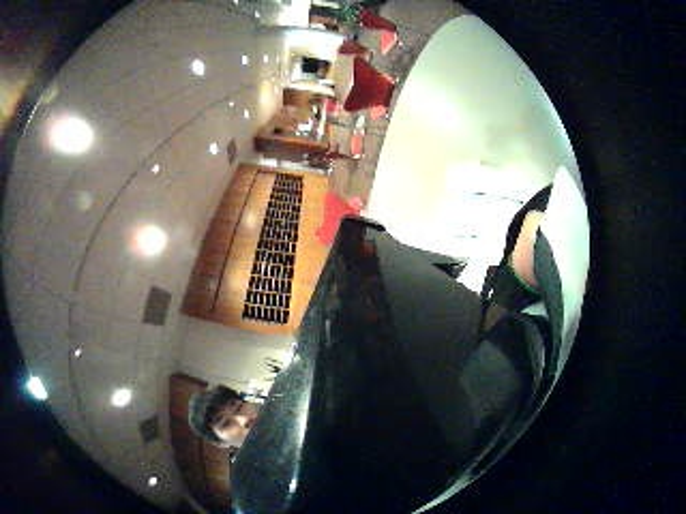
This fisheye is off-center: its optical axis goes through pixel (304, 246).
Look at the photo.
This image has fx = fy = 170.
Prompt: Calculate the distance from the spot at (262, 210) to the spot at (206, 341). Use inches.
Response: Straight line: 127.7 in.

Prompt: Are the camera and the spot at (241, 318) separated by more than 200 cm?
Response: Yes.

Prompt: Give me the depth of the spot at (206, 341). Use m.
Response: I'd say 2.798 m.

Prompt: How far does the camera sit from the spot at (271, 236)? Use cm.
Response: It's 374.9 cm away.

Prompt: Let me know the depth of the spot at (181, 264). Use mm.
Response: About 2749 mm.

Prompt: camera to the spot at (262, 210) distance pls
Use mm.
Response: Roughly 4016 mm from the viewpoint.

